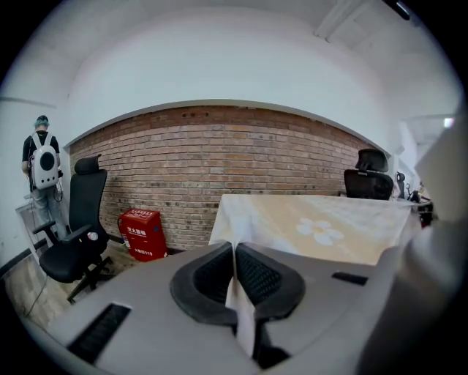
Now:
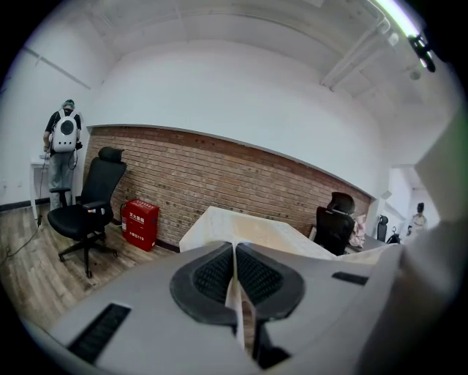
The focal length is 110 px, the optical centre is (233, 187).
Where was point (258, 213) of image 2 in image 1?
[281, 190]
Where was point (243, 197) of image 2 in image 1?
[260, 174]
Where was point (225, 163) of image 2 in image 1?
[228, 135]
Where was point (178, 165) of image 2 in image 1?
[168, 153]
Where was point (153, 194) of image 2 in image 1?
[148, 197]
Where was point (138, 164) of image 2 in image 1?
[122, 167]
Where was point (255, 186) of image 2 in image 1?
[272, 157]
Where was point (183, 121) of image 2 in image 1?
[162, 95]
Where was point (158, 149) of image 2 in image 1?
[139, 140]
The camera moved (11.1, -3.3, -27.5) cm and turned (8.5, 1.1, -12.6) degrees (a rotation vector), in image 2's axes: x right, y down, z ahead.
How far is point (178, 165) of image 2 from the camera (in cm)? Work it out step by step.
Same point in image 1: (168, 153)
Lens distortion: too large to triangulate
Depth by eye ≈ 116.3 cm
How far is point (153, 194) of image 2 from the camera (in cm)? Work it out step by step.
Same point in image 1: (148, 197)
Lens distortion: too large to triangulate
Depth by eye ≈ 117.1 cm
